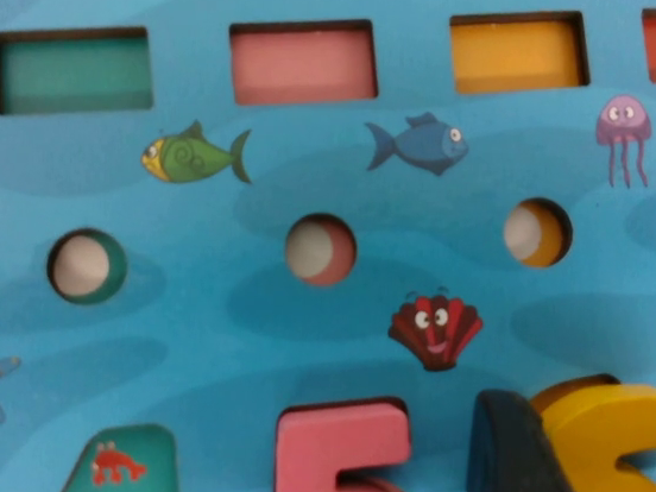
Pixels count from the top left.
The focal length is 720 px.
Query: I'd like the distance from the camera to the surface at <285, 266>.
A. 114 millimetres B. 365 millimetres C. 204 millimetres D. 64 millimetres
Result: A
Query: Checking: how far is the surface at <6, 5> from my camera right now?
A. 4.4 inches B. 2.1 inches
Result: A
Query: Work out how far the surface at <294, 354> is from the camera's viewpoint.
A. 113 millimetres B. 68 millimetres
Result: A
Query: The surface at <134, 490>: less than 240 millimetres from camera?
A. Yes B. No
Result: A
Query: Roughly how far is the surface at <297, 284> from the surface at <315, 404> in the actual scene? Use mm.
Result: 19 millimetres
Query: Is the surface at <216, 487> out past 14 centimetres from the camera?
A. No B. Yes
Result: A
